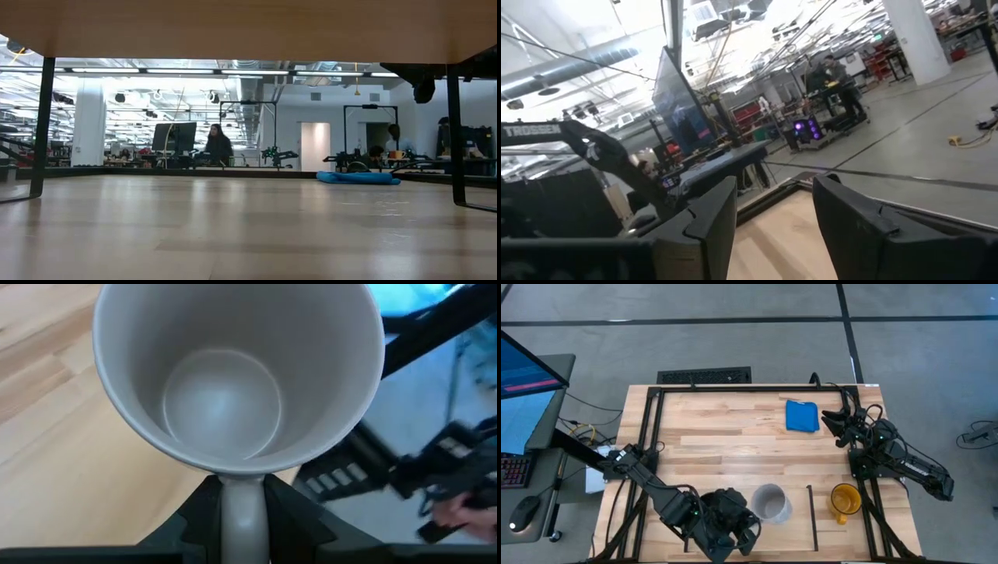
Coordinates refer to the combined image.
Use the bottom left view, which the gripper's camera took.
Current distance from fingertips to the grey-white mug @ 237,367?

6.6 cm

